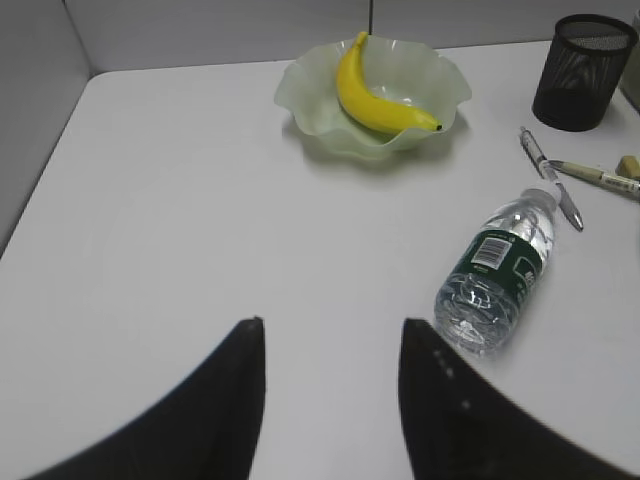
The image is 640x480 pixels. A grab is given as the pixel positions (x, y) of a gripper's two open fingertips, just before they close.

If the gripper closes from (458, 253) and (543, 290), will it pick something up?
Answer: Yes

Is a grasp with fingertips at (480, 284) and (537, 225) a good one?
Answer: No

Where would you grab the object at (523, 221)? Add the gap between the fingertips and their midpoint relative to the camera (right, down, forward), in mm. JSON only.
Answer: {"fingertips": [[470, 227], [560, 267]], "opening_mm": 77, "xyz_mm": [162, 21, 416]}

